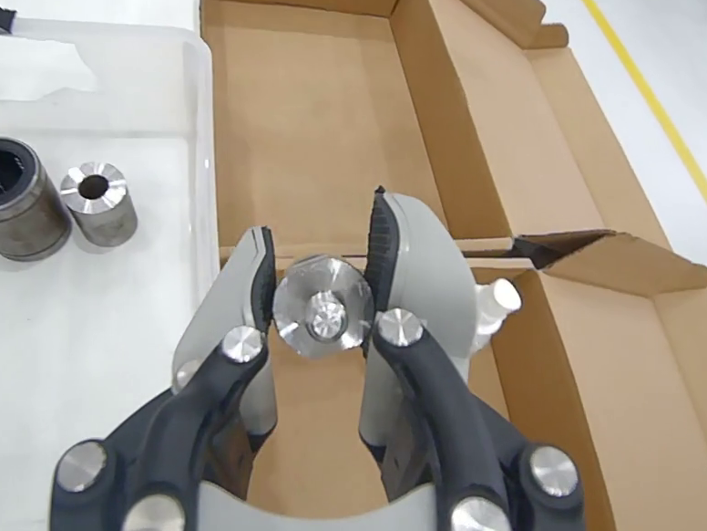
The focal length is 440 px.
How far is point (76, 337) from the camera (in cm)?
28.0
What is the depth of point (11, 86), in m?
0.292
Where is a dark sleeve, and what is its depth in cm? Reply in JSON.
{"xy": [2, 201], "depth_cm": 23.8}
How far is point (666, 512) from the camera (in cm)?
27.7
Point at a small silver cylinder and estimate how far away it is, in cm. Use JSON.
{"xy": [98, 206], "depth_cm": 27.0}
